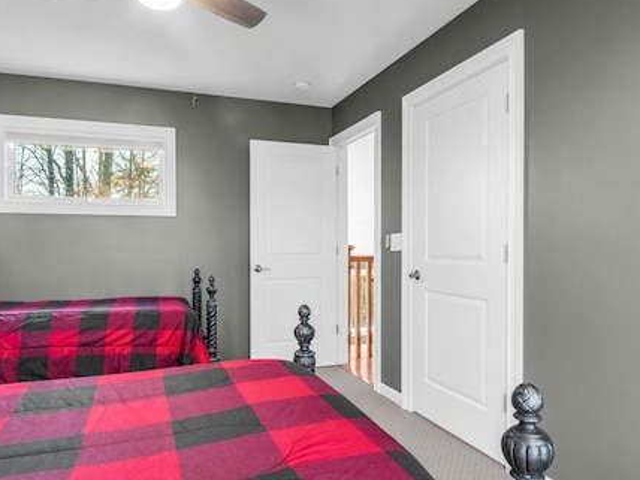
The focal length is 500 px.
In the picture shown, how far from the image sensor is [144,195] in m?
4.31

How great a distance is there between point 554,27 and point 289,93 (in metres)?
2.52

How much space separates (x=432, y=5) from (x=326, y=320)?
2.73 m

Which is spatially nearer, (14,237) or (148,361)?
(148,361)

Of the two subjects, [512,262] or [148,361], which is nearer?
[512,262]

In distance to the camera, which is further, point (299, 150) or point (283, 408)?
point (299, 150)

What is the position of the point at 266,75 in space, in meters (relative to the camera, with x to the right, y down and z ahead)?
(-0.41, -1.27, 3.98)

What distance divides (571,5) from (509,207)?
2.98ft

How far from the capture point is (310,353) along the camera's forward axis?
6.64 feet

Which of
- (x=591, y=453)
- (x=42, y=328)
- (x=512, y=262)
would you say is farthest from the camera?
(x=42, y=328)

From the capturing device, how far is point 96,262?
4105 mm

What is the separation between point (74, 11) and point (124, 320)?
1794mm

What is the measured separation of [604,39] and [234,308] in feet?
11.2

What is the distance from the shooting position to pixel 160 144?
4.34m

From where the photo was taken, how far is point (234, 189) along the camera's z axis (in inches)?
178

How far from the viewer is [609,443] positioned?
6.52ft

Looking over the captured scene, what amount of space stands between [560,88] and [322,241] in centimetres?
264

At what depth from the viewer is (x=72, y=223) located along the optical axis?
4062mm

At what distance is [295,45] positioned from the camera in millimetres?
3419

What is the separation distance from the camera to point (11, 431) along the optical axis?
1164mm

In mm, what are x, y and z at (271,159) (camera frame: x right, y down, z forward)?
(-427, -701, 4451)

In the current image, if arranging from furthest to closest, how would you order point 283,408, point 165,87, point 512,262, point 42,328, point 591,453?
point 165,87
point 42,328
point 512,262
point 591,453
point 283,408

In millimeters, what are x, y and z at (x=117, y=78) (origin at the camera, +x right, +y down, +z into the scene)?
(-1597, -1265, 4033)
